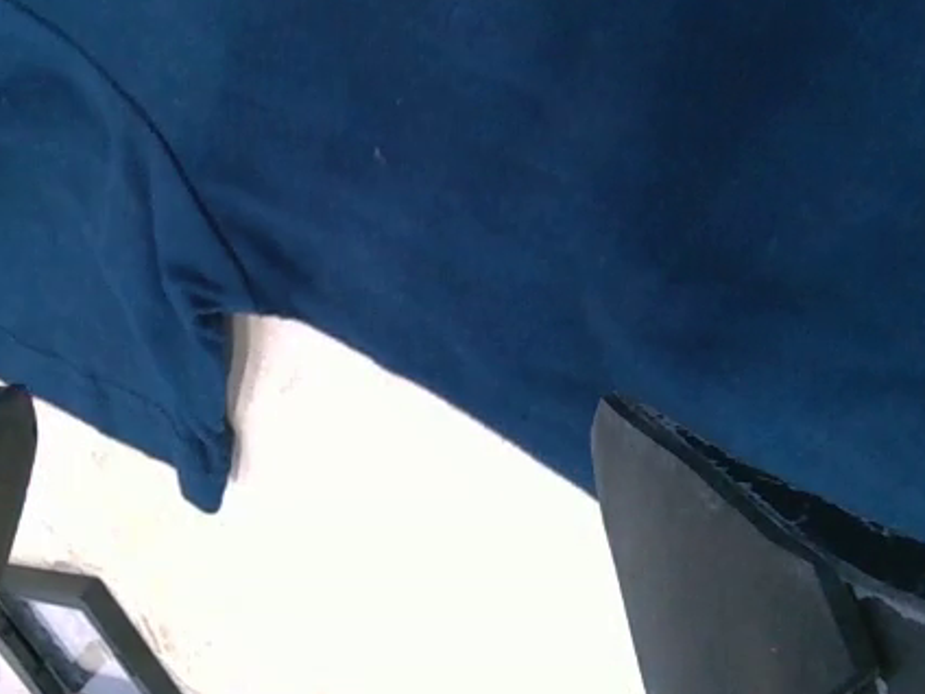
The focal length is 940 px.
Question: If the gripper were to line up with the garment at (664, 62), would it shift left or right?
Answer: To grasp the garment at (664, 62), the jaws have to slide right.

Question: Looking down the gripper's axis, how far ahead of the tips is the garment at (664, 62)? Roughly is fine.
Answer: The fingertips would come level with the garment at (664, 62) after a forward move of 3cm.

